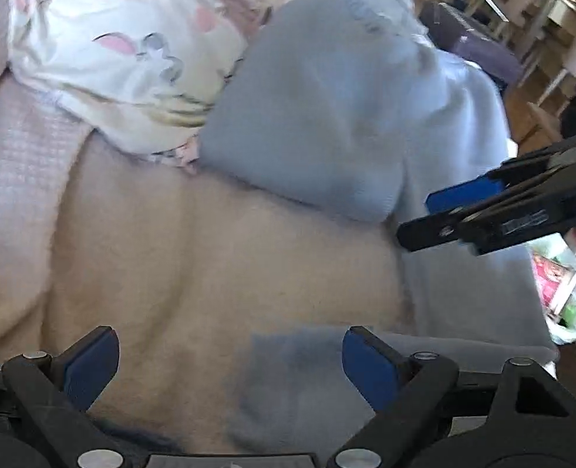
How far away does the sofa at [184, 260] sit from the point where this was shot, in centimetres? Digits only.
29.1
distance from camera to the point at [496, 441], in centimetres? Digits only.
6.3
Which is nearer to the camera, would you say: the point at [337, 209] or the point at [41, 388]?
point at [41, 388]
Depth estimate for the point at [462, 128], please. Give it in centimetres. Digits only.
43.5
